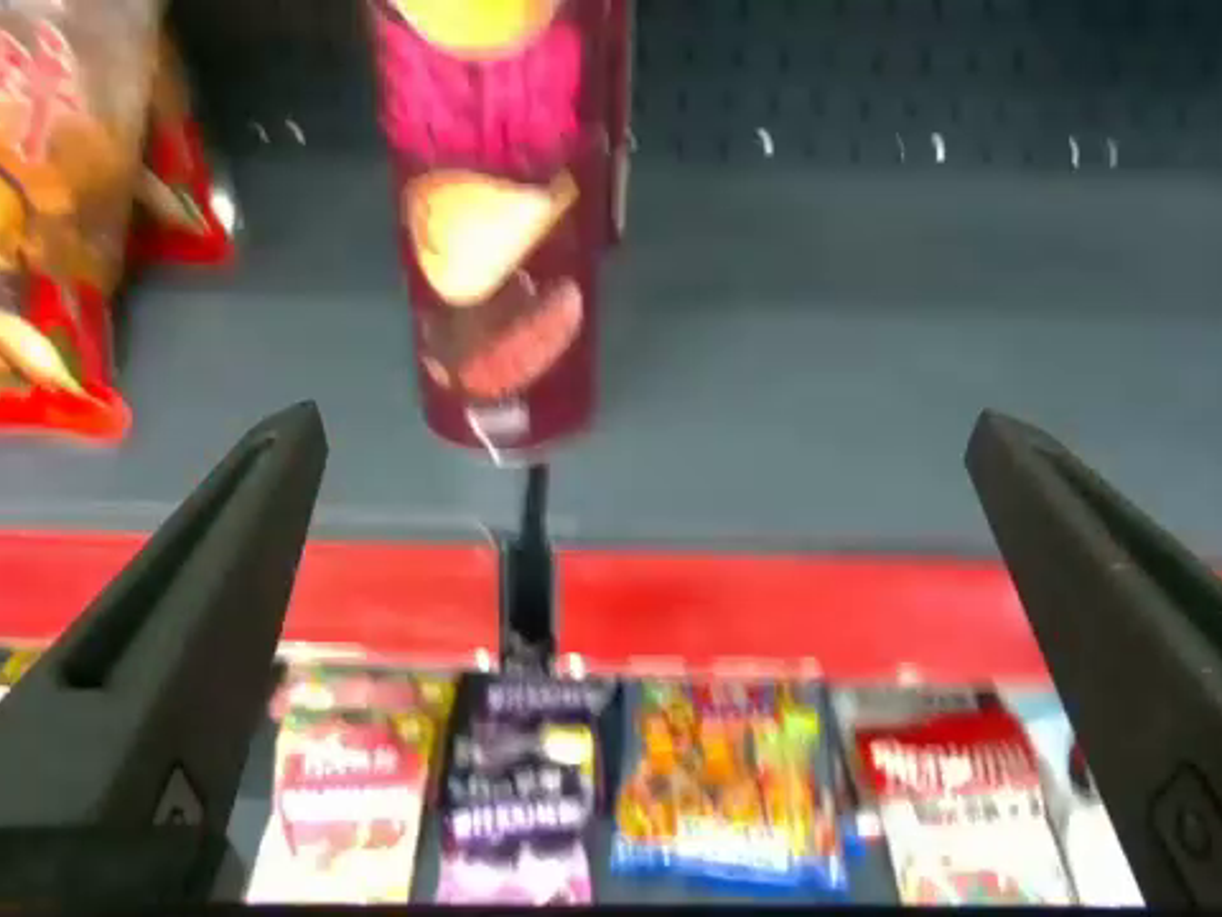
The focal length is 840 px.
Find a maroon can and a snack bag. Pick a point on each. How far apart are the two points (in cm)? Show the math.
Maroon can: at (492, 67), depth ≈ 20.6 cm
Snack bag: at (724, 813), depth ≈ 59.3 cm
Difference across the image ≈ 36.2 cm
Depth difference = 59.3 - 20.6 = 38.7 cm
Distance = √(difference across the image² + depth difference²) = √(36.2² + 38.7²) = 53.0 cm
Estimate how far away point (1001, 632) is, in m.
0.266
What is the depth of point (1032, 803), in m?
0.590
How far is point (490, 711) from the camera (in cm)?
67.2
